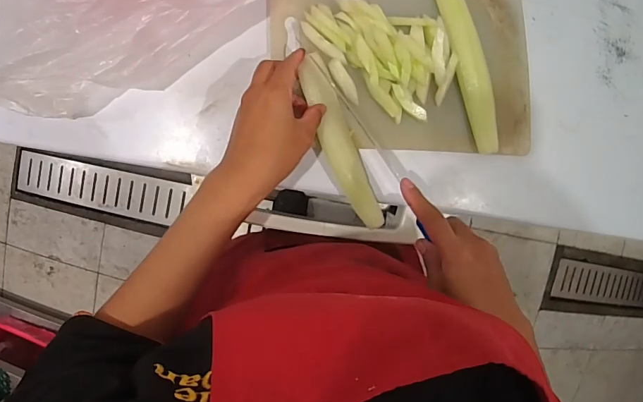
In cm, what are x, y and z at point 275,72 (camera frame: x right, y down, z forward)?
(-3.9, -11.3, 37.3)

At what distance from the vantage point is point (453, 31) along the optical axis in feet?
1.383

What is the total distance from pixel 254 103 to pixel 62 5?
20.8 centimetres

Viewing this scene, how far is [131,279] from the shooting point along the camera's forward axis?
1.164 ft

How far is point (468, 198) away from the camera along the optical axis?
462 mm

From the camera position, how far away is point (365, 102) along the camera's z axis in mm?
432

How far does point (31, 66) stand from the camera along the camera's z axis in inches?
13.62

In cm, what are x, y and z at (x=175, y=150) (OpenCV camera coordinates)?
(-15.0, -5.2, 42.9)

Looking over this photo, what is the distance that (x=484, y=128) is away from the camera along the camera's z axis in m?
0.435

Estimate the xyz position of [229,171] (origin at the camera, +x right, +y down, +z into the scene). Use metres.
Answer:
(-0.074, -0.024, 0.345)

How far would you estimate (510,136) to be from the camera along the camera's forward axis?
0.454 m

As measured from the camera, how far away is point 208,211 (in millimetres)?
338

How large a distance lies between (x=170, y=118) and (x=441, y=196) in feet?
0.979

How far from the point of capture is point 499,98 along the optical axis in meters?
0.446
